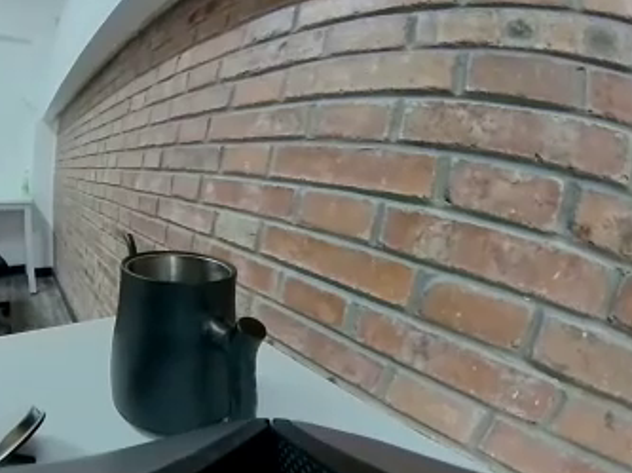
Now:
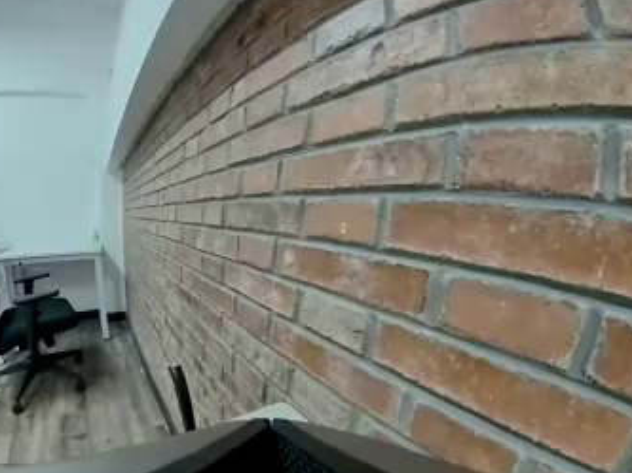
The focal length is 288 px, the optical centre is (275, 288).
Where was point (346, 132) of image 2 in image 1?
[255, 100]
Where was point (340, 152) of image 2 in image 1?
[249, 114]
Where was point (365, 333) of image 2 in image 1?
[256, 235]
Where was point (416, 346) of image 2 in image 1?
[286, 239]
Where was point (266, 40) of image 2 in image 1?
[211, 23]
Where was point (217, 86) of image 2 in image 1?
[166, 52]
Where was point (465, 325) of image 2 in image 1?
[312, 220]
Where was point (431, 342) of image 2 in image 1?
[294, 234]
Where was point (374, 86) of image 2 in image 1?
[277, 71]
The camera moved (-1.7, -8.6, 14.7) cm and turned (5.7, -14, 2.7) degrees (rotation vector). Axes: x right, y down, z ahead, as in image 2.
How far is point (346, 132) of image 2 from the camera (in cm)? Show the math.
Match in image 1: (255, 100)
Lens distortion: too large to triangulate
Depth ≈ 28.6 cm
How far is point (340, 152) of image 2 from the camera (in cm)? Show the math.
Match in image 1: (249, 114)
Lens distortion: too large to triangulate
Depth ≈ 29.6 cm
